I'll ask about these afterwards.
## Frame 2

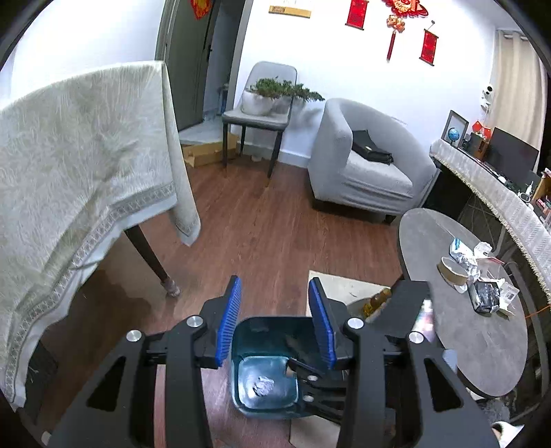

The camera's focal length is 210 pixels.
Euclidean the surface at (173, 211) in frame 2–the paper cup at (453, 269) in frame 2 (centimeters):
59.2
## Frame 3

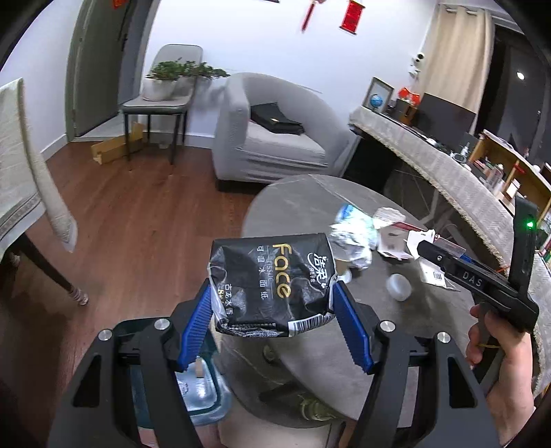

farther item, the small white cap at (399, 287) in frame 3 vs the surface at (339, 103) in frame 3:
surface at (339, 103) in frame 3
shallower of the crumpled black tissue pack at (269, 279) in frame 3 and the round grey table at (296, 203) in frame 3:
crumpled black tissue pack
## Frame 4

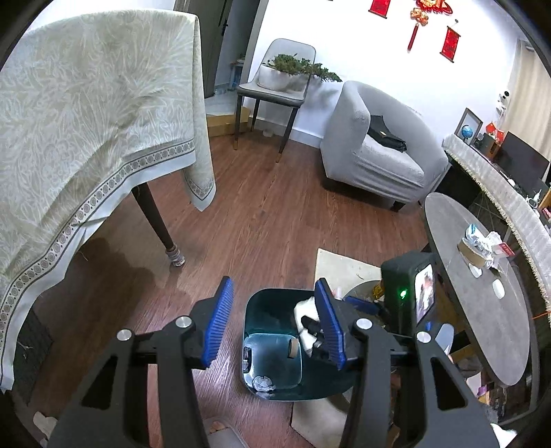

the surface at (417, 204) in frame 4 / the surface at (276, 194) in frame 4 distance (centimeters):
127.2
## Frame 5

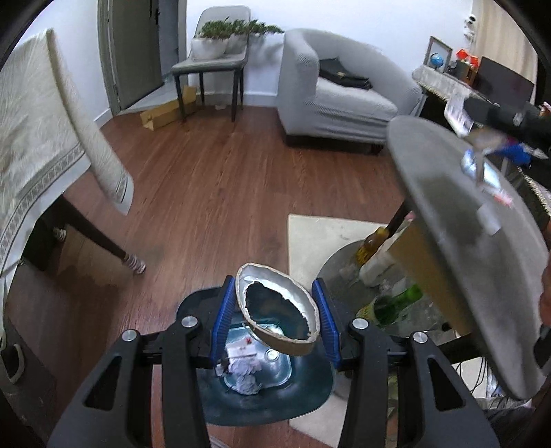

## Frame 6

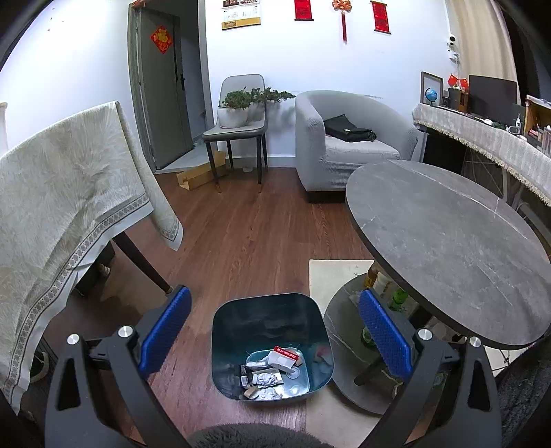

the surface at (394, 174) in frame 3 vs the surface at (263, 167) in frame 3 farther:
surface at (394, 174) in frame 3
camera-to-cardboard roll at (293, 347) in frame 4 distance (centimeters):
56.3
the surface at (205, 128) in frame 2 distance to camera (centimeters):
226.7
